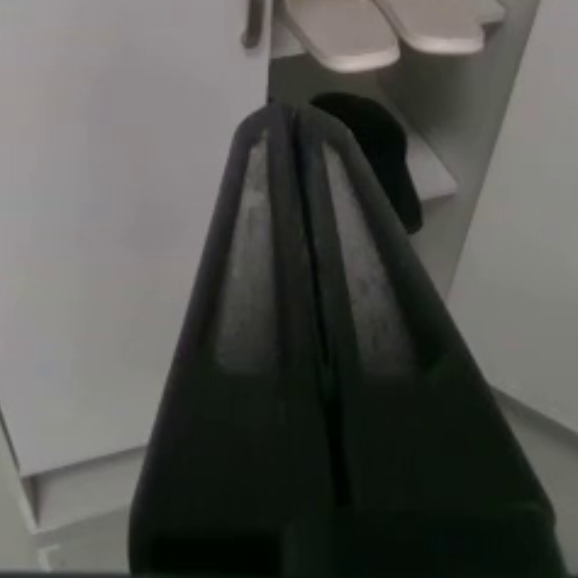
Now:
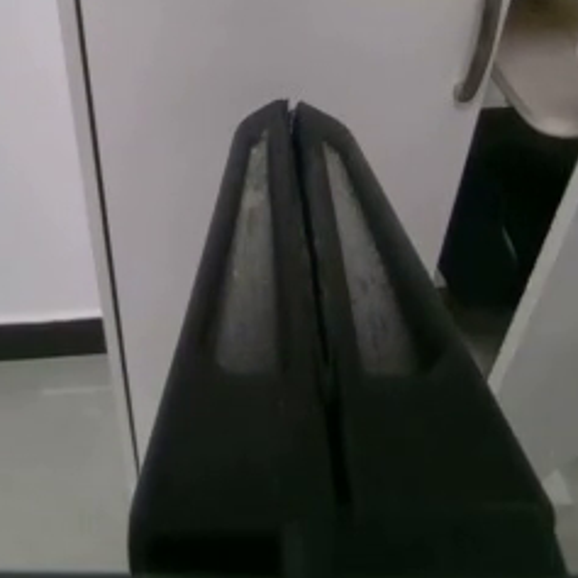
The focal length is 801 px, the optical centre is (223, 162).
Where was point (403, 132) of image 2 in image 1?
[203, 85]
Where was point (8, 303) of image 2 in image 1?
out of view
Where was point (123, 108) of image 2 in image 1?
out of view
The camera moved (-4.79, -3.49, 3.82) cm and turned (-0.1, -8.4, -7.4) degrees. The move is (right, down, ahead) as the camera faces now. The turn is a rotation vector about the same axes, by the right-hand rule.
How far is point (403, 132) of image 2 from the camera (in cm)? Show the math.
Match in image 1: (203, 85)
Lens distortion: small
With the camera's turn undone = (203, 85) rotated by (0.1, 8.4, 7.4) degrees = (331, 89)
Disparity in x = 331 - 403 = -72 px
Pixels from centre = 331 - 223 = 108 px
Depth = (focal length × move right - pixels from centre × move ahead) / disparity = (801 × (-4.79) - 108 × 3.82) / (-72) = (-3836.79 - 412.56) / (-72) = -4249.35 / (-72) = 59.0 cm
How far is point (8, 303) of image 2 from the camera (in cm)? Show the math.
Match in image 1: out of view, so can't triangulate
Depth ≈ 110.9 cm
